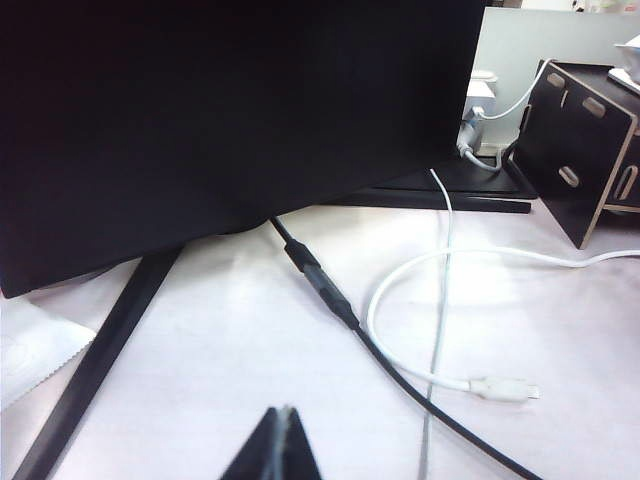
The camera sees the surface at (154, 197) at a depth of 27 centimeters.
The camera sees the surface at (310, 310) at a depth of 32 centimeters.
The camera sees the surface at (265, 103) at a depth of 28 centimeters.
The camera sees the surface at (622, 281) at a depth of 37 centimeters.
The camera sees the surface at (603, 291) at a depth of 35 centimeters.
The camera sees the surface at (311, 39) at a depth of 28 centimeters.
